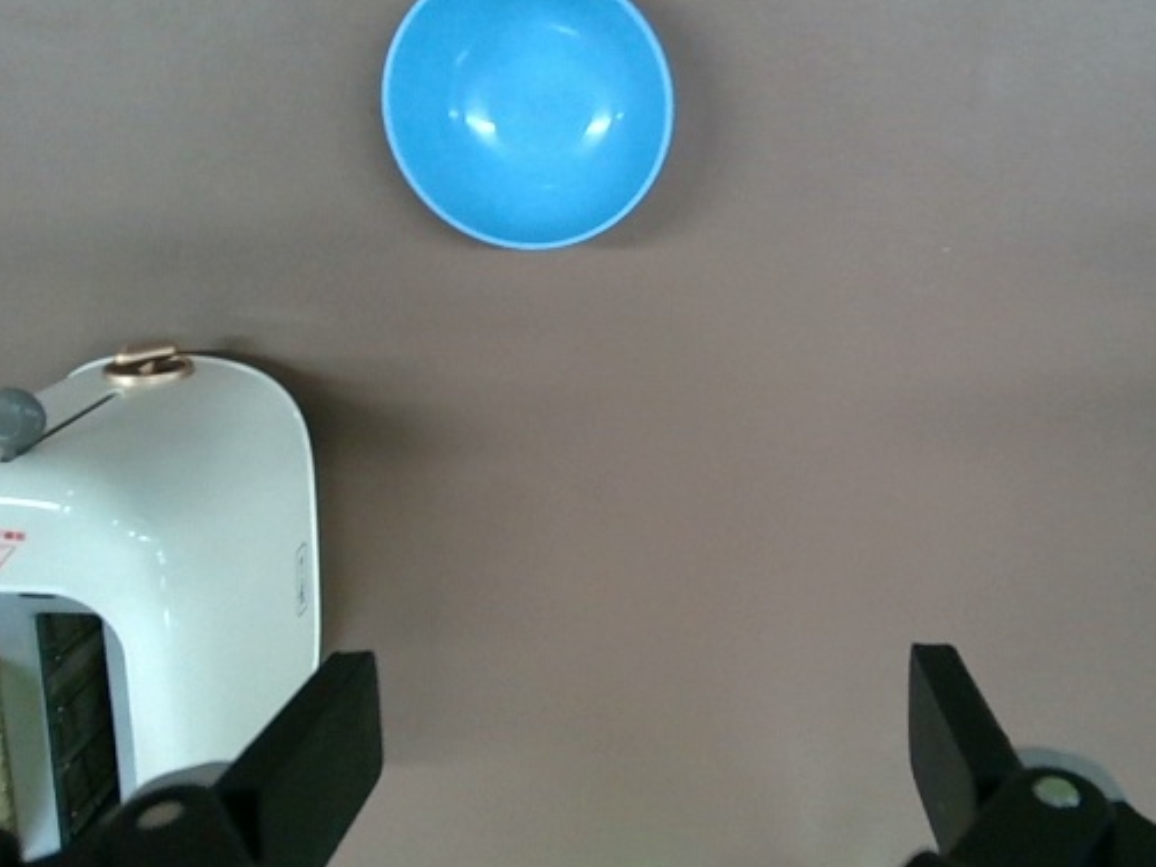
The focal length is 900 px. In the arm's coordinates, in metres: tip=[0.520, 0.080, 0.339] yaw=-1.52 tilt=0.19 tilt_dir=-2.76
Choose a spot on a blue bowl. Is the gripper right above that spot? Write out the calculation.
Blue bowl: pixel (525, 98)
Where the gripper would land: (646, 274)
Gap right in the image: about -0.059 m
Gap up in the image: about 0.096 m
Image right, in the arm's axes = (cos(yaw), sin(yaw)) = (cos(-1.52), sin(-1.52)) = (0.051, -0.999)
Image up, in the arm's axes = (-sin(yaw), cos(yaw)) = (0.999, 0.051)
Move = gap right * image right + gap up * image up = -0.059 * (0.051, -0.999) + 0.096 * (0.999, 0.051) = (0.093, 0.064) m
New position = tip + move = (0.520, 0.080) + (0.093, 0.064) = (0.613, 0.144) m
Length of the move = sqrt(0.093^2 + 0.064^2) = 0.113 m
Lined up (within 0.02 m)? 0.113 >= 0.02, so no
